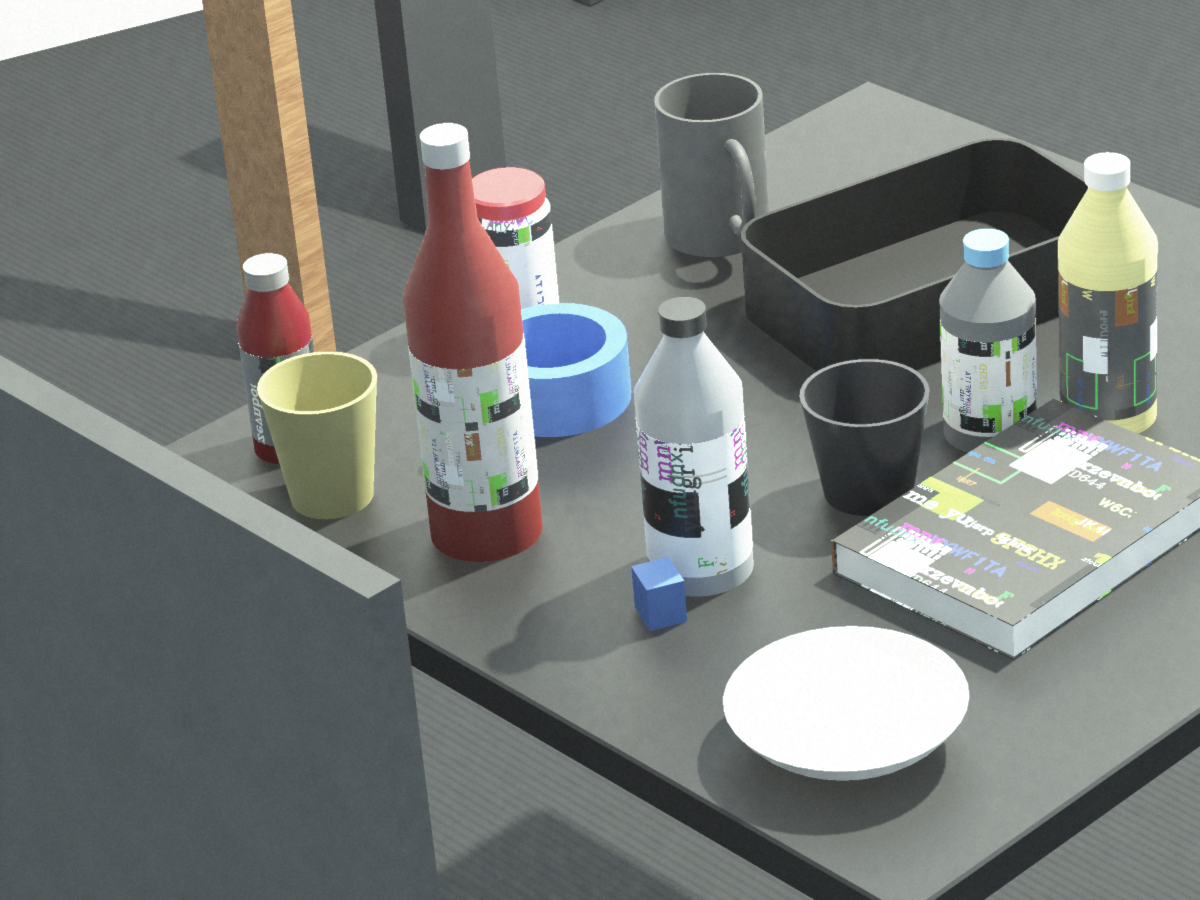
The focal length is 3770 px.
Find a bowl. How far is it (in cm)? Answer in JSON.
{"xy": [846, 702], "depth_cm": 234.2}
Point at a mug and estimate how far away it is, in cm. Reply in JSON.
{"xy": [710, 161], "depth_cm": 280.0}
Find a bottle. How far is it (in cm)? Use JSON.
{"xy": [469, 371], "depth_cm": 243.6}
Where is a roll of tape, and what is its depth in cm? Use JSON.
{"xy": [575, 368], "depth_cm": 262.5}
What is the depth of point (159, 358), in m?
4.176
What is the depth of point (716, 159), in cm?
279.9
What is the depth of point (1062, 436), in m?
2.542
